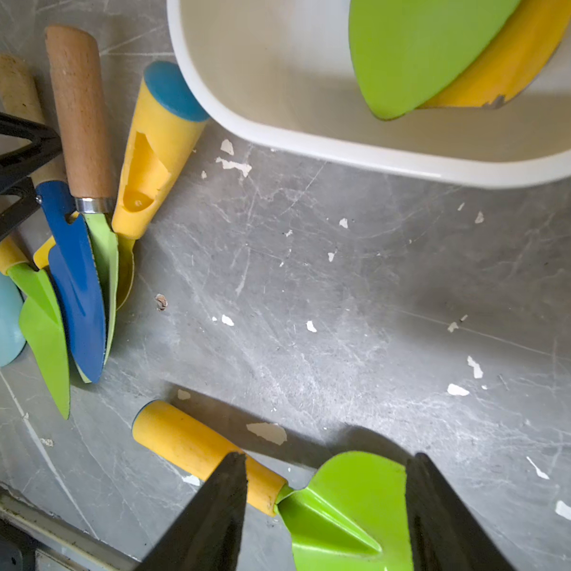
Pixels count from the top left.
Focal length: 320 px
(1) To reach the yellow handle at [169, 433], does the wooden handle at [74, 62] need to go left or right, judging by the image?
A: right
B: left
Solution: A
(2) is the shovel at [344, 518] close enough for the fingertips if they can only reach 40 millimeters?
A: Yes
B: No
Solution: B
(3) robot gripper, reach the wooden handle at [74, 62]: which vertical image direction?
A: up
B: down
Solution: A
